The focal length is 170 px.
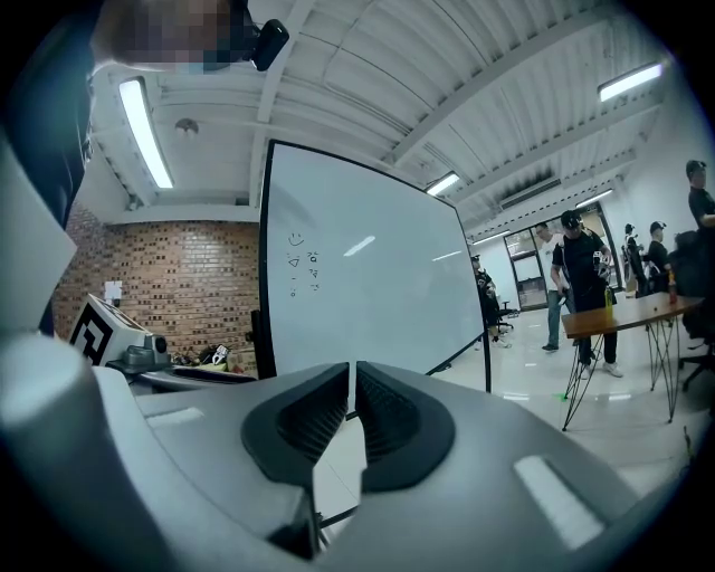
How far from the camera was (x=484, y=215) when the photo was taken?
2978mm

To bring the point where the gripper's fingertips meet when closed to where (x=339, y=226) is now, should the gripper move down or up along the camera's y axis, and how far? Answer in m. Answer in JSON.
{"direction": "up", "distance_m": 0.218}

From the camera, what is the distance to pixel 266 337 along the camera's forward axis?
32.1 cm

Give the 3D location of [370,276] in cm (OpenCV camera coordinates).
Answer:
(3.6, -1.7, 49.7)

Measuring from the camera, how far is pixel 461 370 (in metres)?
1.872

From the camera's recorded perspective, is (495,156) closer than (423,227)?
No

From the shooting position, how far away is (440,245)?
75.5cm

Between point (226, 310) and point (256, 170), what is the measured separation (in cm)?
146.3

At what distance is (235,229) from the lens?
65.79 inches

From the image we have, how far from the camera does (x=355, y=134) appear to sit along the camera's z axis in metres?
1.304

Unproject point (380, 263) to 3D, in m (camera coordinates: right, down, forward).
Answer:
(0.070, -0.061, 0.530)

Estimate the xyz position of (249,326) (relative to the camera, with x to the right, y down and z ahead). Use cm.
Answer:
(-115.4, 47.3, 158.4)

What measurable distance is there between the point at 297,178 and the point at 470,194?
2764mm

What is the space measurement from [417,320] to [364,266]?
0.866ft

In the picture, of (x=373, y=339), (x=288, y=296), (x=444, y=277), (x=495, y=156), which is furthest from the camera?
(x=495, y=156)

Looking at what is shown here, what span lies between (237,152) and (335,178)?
1575 mm

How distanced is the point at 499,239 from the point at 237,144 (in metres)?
5.543

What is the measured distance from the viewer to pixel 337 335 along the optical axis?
405mm

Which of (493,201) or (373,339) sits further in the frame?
(493,201)

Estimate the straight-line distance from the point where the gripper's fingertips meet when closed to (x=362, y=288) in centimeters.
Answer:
36.8

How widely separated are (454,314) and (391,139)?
1742mm

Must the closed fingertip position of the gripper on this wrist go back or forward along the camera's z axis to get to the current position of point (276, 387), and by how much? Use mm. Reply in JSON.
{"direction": "back", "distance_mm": 36}

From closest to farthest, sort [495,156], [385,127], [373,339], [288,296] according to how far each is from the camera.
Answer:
1. [288,296]
2. [373,339]
3. [385,127]
4. [495,156]

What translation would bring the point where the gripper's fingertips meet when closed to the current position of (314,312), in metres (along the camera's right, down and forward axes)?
(-0.097, 0.018, 0.283)

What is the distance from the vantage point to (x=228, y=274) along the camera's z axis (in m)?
1.564

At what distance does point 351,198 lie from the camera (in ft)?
1.734
